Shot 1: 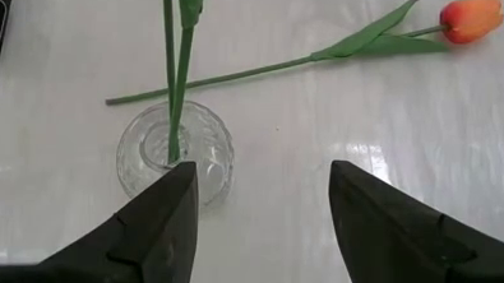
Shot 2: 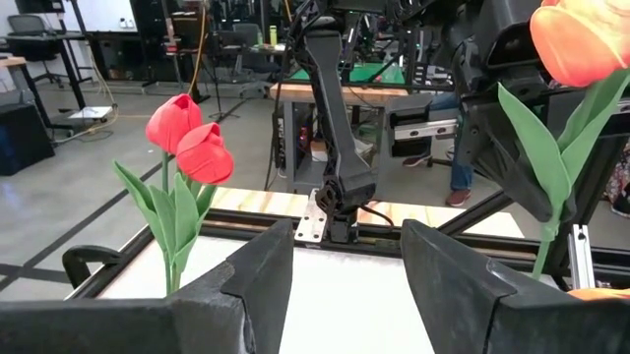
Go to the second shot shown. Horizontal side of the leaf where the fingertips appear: right
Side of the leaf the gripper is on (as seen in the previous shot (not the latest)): left
